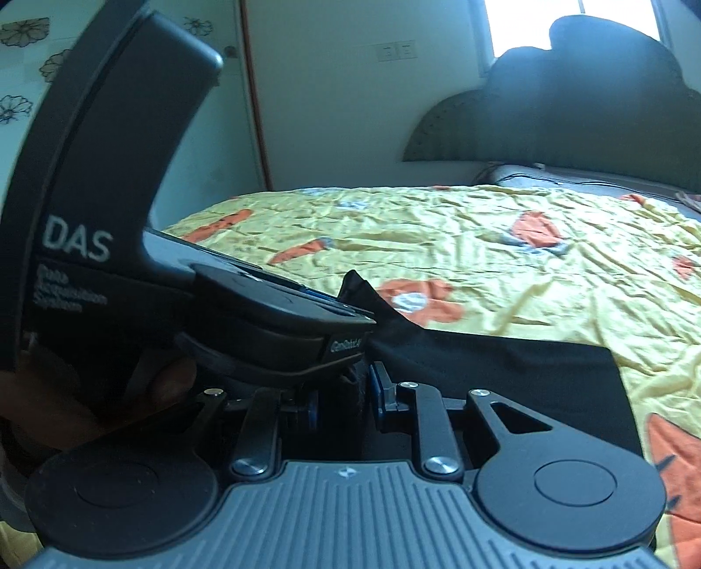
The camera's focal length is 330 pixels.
Roughly how far is point (606, 301) from point (400, 59) in the actual scene?
A: 38in
B: 55in
B: 55in
How far off is point (75, 380) from whoever took this picture?
A: 3in
B: 2in
A: 3in
Along the viewing direction, how far away is point (400, 59)?
A: 24in
B: 47in
B: 47in
